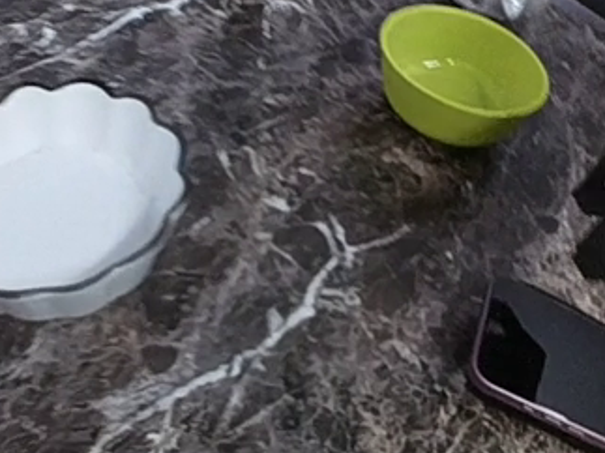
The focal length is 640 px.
range to the surface at 133,158 = 33.6 cm
the surface at 493,386 z distance from camera = 29.4 cm
Distance (the surface at 332,70, the surface at 133,158) = 17.1 cm
the surface at 100,51 behind the surface at 85,266 (depth) = 11.8 cm
d(the surface at 100,51, the surface at 23,365) = 23.8 cm
viewer distance to the surface at 23,365 = 27.7 cm
the surface at 493,386–the surface at 420,105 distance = 17.0 cm
nearer the camera, the surface at 420,105 or the surface at 332,70 = The surface at 420,105
